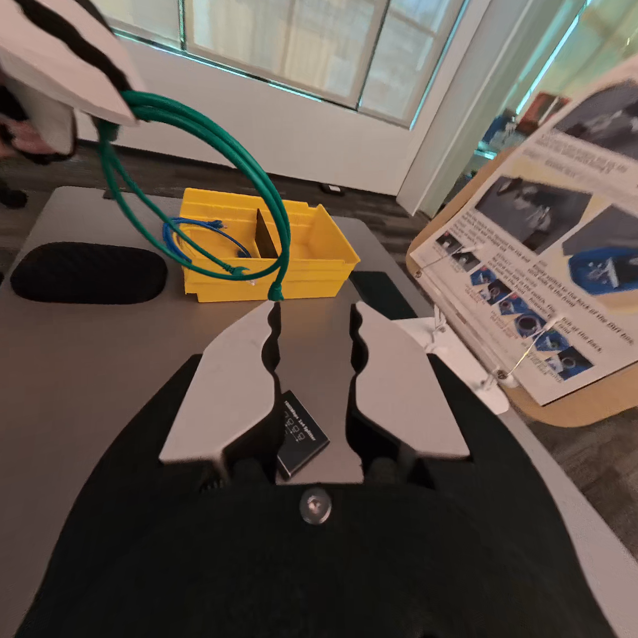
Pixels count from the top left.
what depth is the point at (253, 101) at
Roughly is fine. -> Somewhere near 2.3 meters.
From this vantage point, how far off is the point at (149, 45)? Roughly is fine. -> About 1.9 meters.
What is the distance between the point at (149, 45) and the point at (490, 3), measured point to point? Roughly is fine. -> Roughly 2.9 meters.
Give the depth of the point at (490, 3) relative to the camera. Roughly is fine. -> About 2.4 meters from the camera.
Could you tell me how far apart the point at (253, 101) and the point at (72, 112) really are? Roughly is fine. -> About 2.8 meters apart.
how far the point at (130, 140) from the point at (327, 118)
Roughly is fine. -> The distance is about 1.8 meters.
